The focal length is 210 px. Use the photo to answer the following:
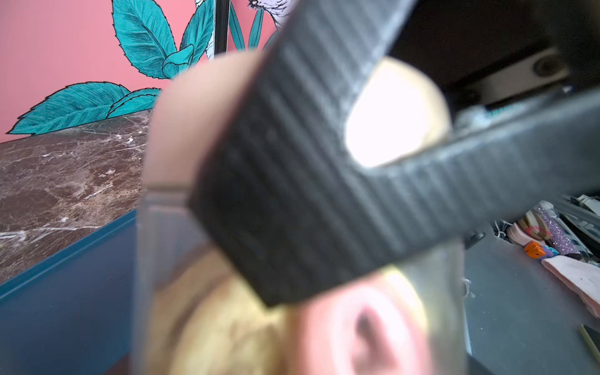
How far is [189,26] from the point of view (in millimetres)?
641

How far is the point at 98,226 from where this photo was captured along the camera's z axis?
1.025 feet

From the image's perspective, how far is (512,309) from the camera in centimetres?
40.5

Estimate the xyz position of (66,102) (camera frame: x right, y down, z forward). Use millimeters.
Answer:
(-502, -162, 461)

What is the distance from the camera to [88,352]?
0.691 ft

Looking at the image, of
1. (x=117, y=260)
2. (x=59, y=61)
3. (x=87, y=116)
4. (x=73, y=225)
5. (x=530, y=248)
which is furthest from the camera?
(x=530, y=248)

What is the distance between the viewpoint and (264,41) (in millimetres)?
694

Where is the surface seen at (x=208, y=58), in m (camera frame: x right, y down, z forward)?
(-0.306, -0.411, 0.748)

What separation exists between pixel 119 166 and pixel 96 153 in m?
0.058

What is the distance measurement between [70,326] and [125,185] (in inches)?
8.67

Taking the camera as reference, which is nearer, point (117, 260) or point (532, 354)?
point (117, 260)

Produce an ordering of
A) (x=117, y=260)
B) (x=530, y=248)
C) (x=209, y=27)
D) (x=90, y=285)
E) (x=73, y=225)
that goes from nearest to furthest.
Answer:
(x=90, y=285) → (x=117, y=260) → (x=73, y=225) → (x=530, y=248) → (x=209, y=27)

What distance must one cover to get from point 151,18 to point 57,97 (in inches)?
11.07

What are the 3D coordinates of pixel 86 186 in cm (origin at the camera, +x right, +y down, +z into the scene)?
(-35.2, 0.8, 35.4)

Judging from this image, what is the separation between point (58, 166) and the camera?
369 millimetres

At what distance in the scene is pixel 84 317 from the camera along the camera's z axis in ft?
0.753

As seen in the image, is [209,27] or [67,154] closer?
[67,154]

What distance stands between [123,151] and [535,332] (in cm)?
85.3

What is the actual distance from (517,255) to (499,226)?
0.087 meters

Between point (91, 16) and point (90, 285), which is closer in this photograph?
point (90, 285)

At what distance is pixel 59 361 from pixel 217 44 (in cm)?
82.6

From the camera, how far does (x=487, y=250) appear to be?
1.714 feet

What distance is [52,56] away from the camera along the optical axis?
416 millimetres
